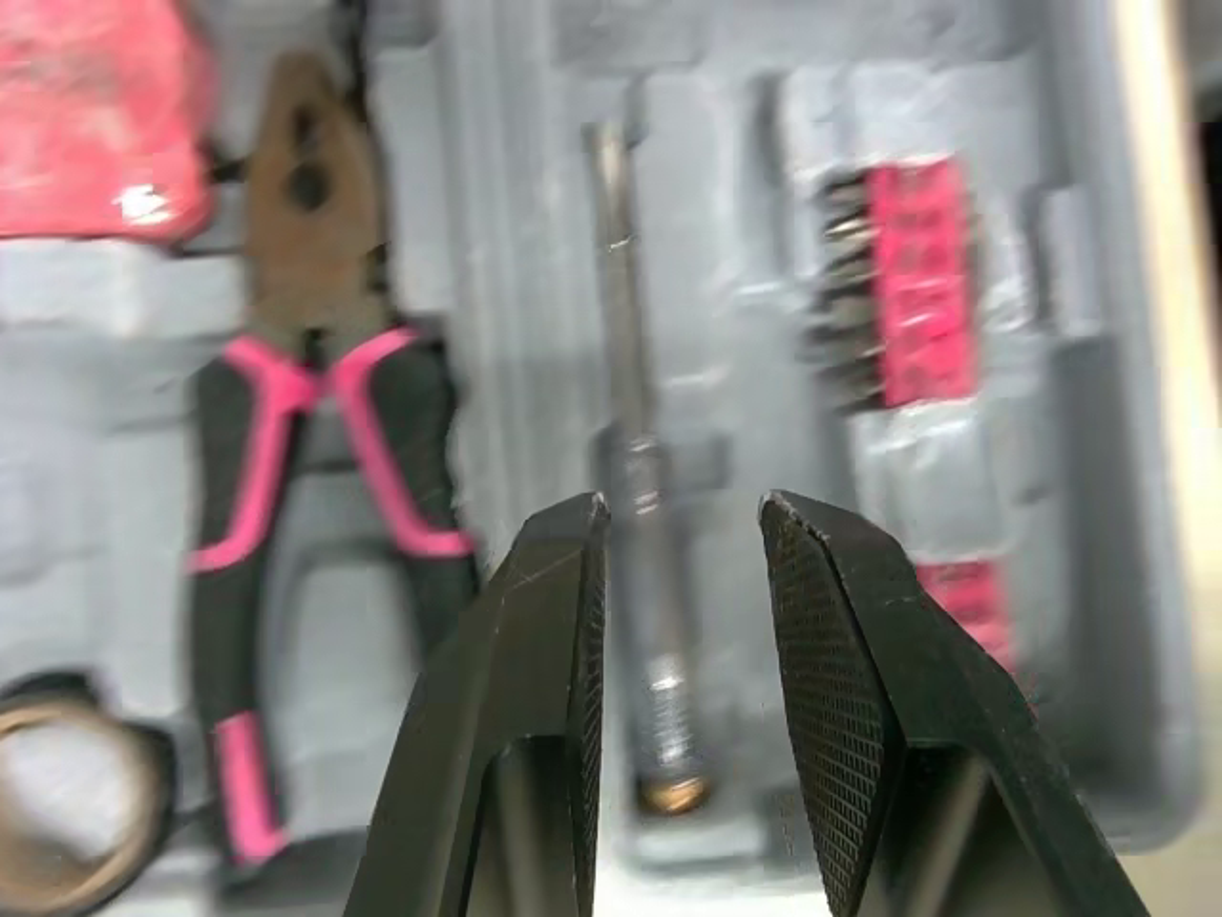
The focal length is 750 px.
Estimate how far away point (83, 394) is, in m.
0.14
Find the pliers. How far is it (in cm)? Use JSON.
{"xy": [312, 176], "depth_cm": 14.1}
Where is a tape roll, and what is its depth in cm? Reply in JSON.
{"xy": [86, 877], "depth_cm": 13.3}
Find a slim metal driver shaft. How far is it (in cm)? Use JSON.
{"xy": [646, 553], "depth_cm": 14.6}
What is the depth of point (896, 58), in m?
0.16
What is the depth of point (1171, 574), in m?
0.15
